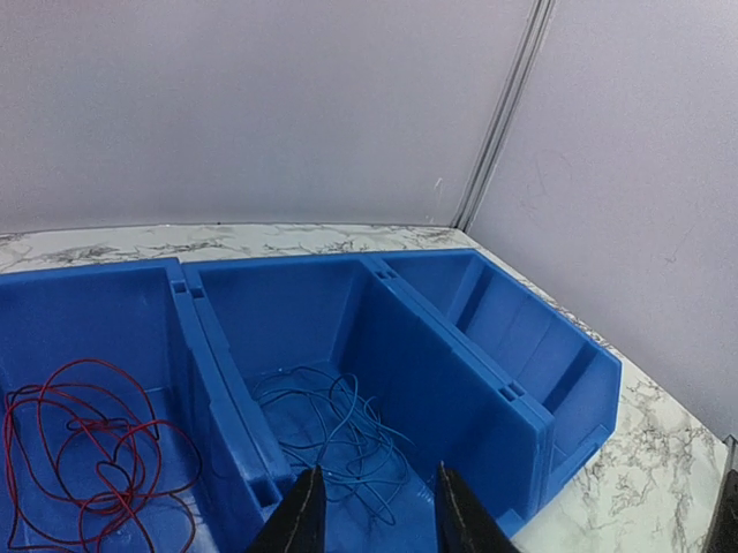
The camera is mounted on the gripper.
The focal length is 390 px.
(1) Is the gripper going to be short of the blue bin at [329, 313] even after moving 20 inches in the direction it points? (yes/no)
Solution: No
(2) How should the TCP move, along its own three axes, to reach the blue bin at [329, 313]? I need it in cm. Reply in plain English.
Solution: The hand-frame displacement from the fingertips to the blue bin at [329, 313] is 4.2 centimetres left, 7.3 centimetres down and 22.7 centimetres forward.
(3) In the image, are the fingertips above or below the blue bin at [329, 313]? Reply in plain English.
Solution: In the image, the fingertips are below the blue bin at [329, 313].
